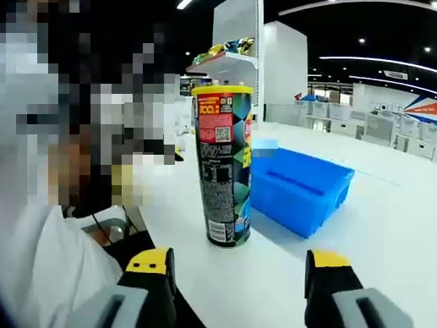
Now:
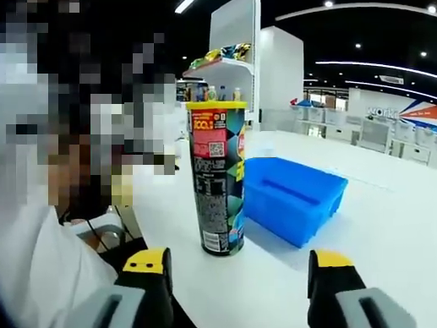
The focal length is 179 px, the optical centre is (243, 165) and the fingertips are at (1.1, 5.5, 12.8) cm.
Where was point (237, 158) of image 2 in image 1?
[244, 144]
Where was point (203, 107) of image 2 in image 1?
[209, 92]
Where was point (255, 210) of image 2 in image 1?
[261, 200]
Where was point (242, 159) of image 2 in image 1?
[248, 145]
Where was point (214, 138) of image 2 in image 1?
[220, 122]
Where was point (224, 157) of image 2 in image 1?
[230, 142]
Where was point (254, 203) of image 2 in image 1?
[259, 193]
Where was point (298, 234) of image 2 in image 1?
[305, 225]
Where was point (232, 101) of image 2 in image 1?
[238, 86]
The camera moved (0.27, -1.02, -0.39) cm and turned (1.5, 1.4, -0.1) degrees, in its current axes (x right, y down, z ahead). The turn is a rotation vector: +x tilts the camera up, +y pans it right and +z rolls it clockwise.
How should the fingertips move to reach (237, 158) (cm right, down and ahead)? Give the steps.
Match in image 1: (244, 144)
Lens distortion: small
With the camera's turn undone = (244, 144) rotated by (-1.5, -1.4, 0.1) degrees = (240, 149)
Disparity in y = 149 − 158 = -9 px, too small to triangulate
Depth by eye ≈ 19.6 cm
Right of the camera = (x − centre x) × depth ÷ focal length = (237 − 243) × 19.6 ÷ 179 = -0.7 cm
Down from the camera = (y − centre y) × depth ÷ focal length = (158 − 165) × 19.6 ÷ 179 = -0.8 cm
Offset = (right, down, depth) − fingertips = (-0.7, -0.8, 19.6) − (1.1, 5.5, 12.8) = (-1.8, -6.3, 6.8) cm
If I closed now, would that point be between the fingertips? no
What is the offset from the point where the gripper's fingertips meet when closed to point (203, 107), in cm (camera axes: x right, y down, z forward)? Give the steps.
Match in image 1: (209, 92)
Lens distortion: too large to triangulate
Depth by eye ≈ 16.6 cm
Right of the camera ≈ -4.0 cm
Down from the camera ≈ -5.7 cm
Offset = (right, down, depth) − fingertips = (-4.0, -5.7, 16.6) − (1.1, 5.5, 12.8) = (-5.1, -11.2, 3.8) cm
If I closed now, would that point be between the fingertips? no
